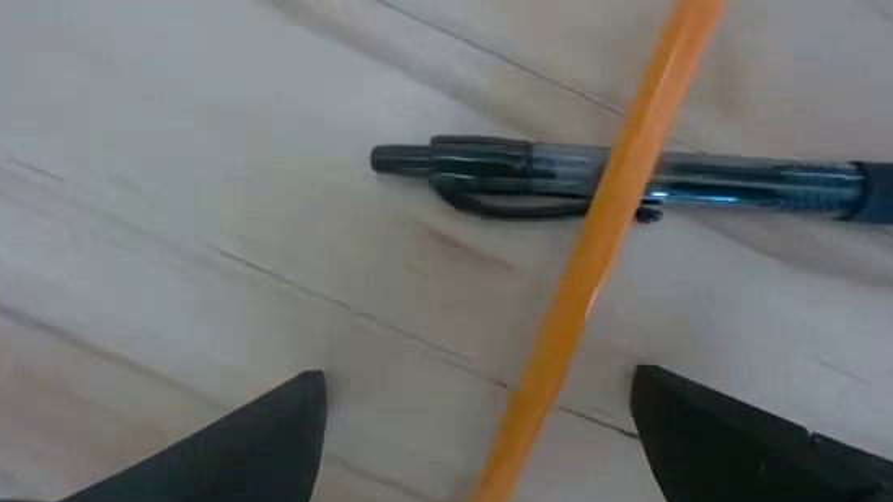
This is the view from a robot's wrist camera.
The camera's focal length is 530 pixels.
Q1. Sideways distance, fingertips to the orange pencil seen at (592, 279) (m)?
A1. Right 0.019 m.

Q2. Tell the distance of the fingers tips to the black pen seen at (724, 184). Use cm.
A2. ~6.0 cm.

